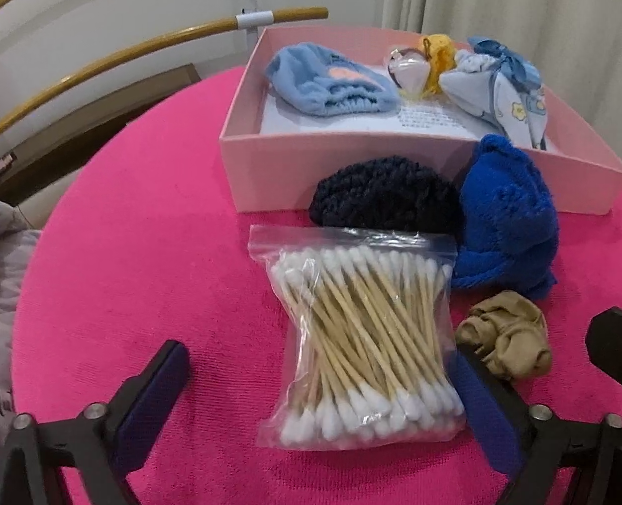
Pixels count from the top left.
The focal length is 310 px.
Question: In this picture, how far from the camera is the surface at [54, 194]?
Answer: Approximately 885 millimeters.

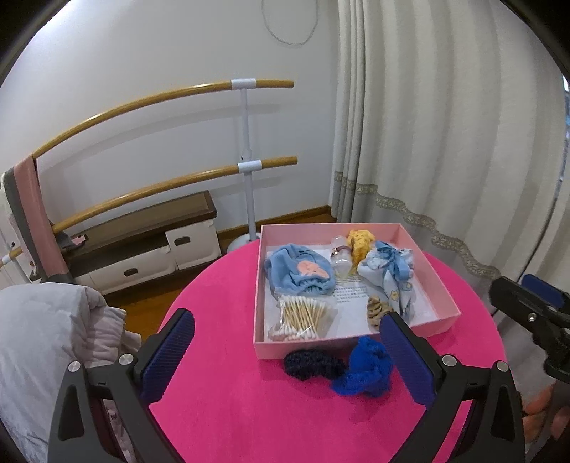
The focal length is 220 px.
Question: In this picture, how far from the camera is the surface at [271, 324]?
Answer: Approximately 304 millimeters.

